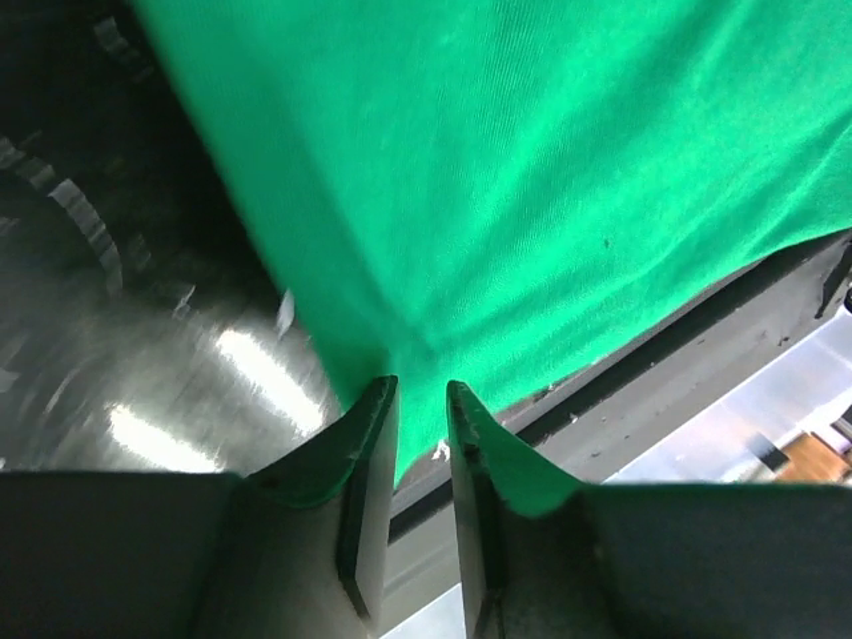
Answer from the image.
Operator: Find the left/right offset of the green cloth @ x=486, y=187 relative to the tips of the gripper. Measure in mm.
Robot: 16 millimetres to the right
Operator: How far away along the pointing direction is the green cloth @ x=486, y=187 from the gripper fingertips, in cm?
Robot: 2.3 centimetres
